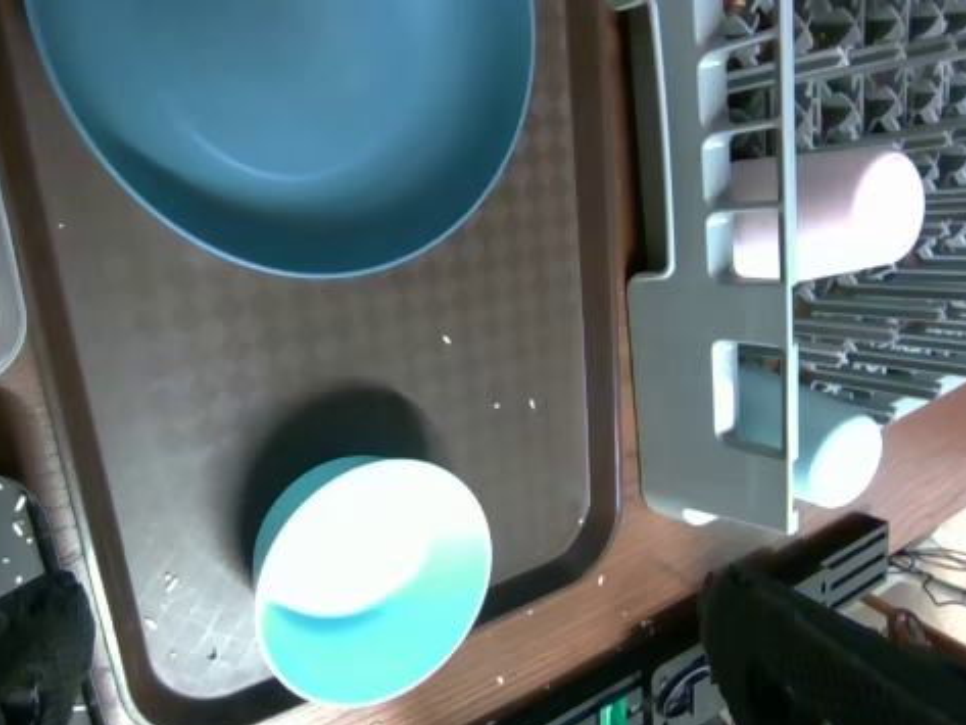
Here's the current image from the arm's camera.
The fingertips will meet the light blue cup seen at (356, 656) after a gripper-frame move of 1.7 centimeters left, 20.3 centimeters down and 16.3 centimeters forward.
